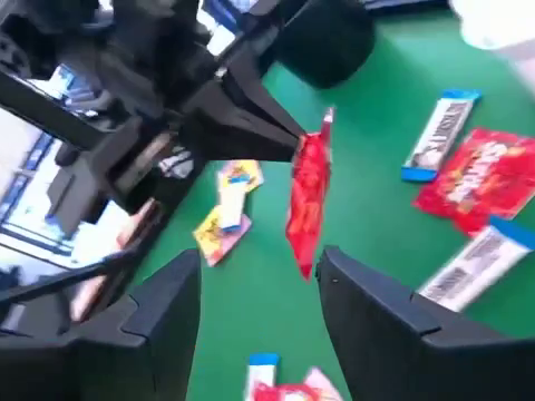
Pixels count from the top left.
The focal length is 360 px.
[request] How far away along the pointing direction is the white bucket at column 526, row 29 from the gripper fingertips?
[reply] About 11.7 cm
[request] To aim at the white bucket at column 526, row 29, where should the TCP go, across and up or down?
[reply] Right: 14.8 cm; up: 7.5 cm
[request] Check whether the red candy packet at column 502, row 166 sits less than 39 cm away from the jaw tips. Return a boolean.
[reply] True
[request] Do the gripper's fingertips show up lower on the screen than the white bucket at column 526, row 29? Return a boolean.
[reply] True
